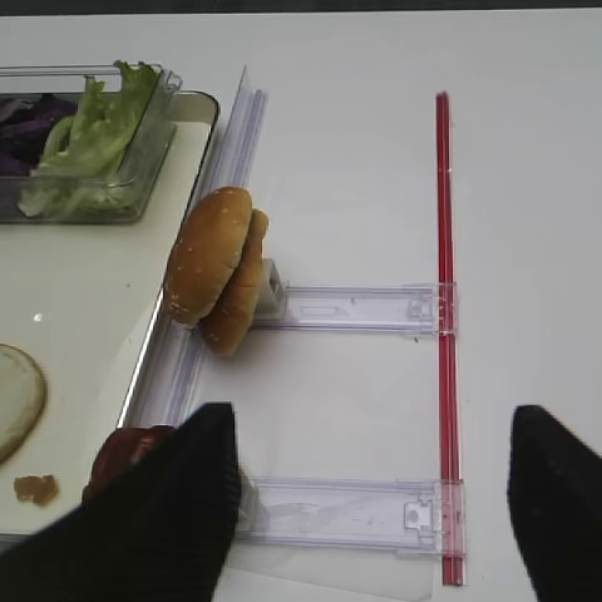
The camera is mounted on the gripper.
Prompt: How far apart sideways are the gripper tips and the tray at (68, 294), and in what direction (millimeters)? Positive means right.
Response: -205

Prompt: In the approach direction, what's the distance between the fingertips and the tray at (68, 294) (millimeters)?
Response: 286

